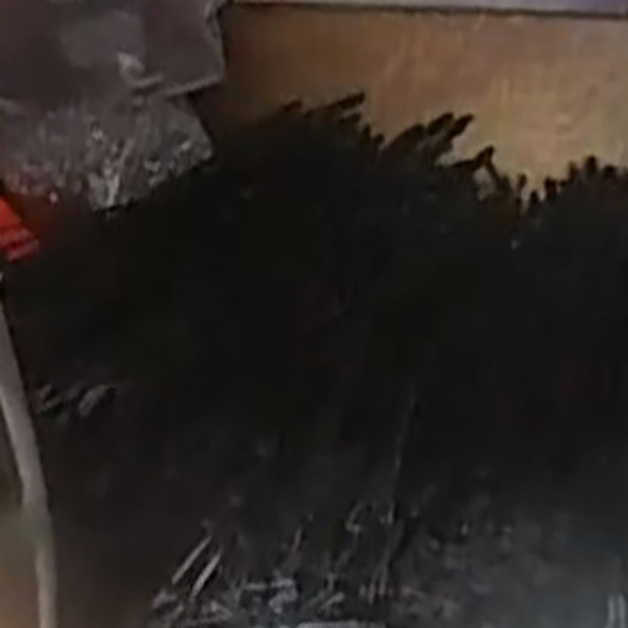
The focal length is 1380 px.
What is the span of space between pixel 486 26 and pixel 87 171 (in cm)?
18.4

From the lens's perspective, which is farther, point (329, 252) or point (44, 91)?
point (44, 91)

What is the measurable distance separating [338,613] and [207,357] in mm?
198

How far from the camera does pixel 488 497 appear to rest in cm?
44.5

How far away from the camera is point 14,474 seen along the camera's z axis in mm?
242

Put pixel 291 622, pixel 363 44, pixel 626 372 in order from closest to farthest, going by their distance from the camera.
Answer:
pixel 291 622 → pixel 626 372 → pixel 363 44

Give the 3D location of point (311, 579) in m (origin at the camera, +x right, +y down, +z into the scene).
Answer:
(0.000, 0.081, 0.418)

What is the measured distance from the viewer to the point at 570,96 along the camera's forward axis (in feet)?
2.034

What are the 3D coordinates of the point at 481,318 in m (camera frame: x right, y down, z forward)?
(0.066, 0.003, 0.558)

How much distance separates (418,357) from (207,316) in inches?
3.55

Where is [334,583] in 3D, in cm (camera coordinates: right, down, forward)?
(0.6, 8.2, 41.7)

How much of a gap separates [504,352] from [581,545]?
0.415 feet

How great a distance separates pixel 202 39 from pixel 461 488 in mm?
261

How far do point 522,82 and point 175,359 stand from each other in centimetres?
19.4

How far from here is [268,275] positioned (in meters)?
0.569

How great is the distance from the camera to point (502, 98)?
635mm

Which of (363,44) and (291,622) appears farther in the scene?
(363,44)

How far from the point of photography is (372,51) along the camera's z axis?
0.638 m

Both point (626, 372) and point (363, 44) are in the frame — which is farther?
point (363, 44)

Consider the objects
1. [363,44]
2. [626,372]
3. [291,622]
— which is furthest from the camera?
[363,44]

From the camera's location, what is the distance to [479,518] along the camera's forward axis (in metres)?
0.440

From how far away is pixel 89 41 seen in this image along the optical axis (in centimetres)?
63.5

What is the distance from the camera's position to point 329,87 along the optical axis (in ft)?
2.118
